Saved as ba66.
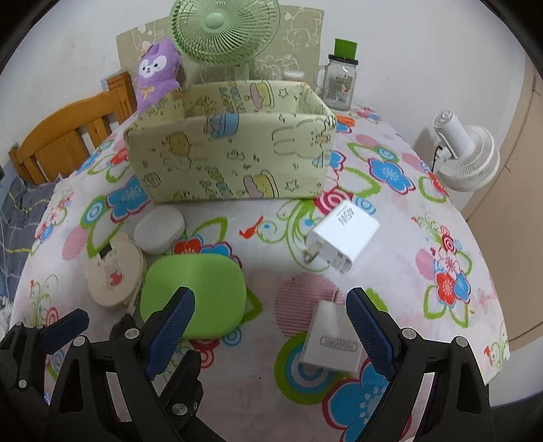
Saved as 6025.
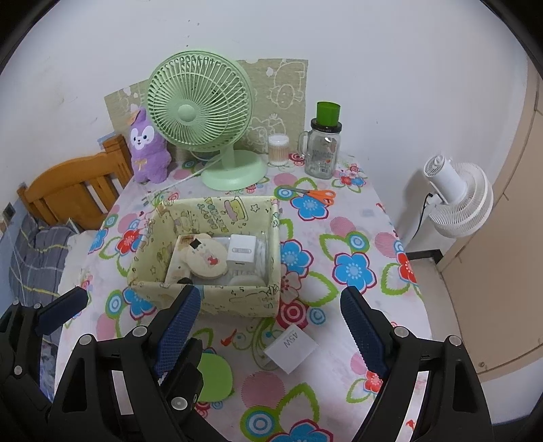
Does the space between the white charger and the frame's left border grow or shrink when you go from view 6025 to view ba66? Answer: grow
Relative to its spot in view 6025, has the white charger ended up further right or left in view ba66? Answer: right
